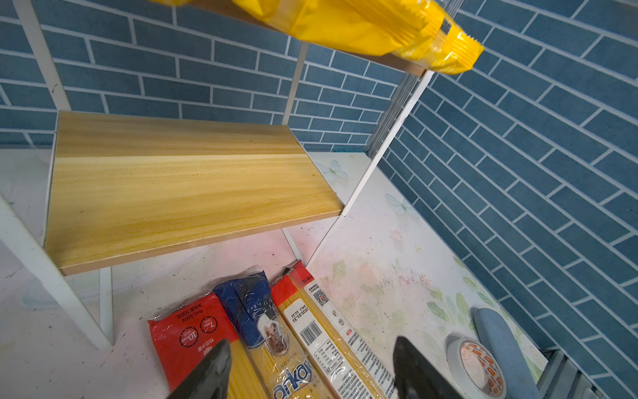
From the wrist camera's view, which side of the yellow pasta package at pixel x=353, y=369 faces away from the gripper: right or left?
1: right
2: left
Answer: 1
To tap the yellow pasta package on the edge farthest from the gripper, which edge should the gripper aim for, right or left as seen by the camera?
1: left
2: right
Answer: 2
